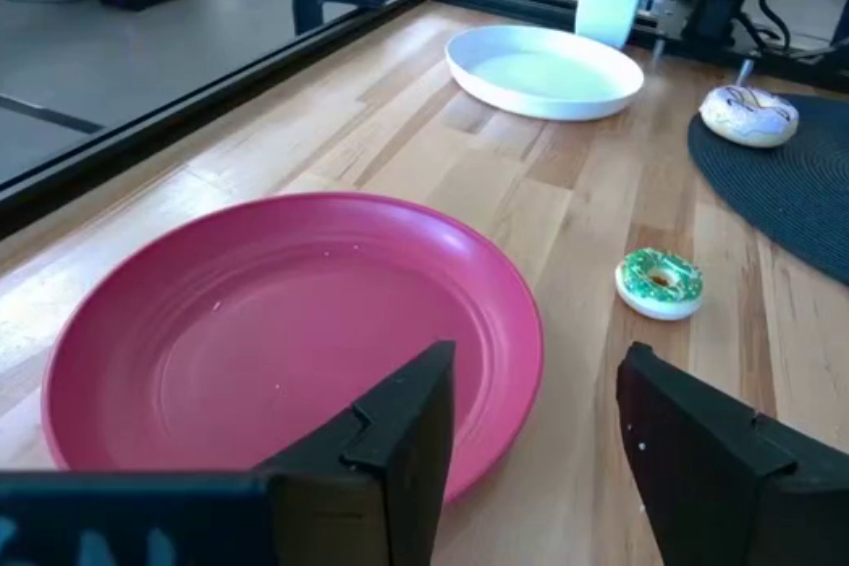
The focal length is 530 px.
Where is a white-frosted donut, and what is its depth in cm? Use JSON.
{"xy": [747, 115], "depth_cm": 45.0}
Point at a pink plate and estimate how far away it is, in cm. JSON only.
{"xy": [277, 304], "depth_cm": 26.3}
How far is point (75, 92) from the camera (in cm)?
221.5
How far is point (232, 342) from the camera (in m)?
0.242
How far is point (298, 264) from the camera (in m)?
0.285
